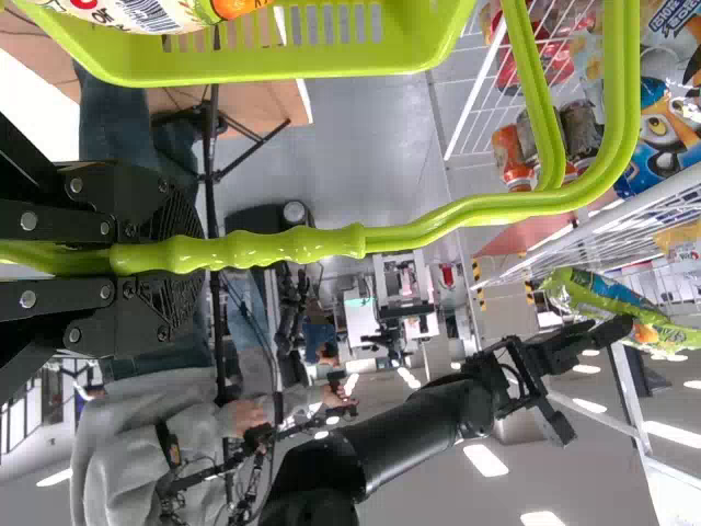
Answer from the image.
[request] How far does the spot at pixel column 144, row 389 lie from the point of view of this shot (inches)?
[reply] 45.2 in
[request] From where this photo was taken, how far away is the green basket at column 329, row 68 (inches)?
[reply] 14.6 in
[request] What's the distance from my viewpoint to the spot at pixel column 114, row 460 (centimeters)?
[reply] 100.3 cm
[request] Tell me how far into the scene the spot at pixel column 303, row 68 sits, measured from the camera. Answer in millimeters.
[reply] 368 mm
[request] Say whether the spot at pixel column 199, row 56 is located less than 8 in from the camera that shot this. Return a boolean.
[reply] false
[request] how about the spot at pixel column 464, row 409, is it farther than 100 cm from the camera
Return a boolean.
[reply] false
